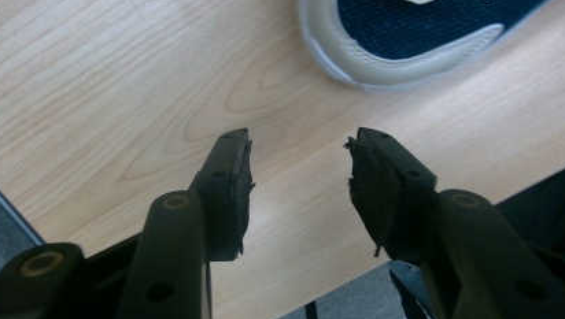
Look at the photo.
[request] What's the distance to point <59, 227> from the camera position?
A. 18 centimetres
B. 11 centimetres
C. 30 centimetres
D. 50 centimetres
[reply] A
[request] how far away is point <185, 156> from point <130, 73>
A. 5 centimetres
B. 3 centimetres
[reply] A
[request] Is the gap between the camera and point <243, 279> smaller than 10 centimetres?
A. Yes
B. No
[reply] B
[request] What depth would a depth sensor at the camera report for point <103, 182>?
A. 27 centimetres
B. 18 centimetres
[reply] B
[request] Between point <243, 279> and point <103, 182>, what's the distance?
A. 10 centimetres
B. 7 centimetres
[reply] A
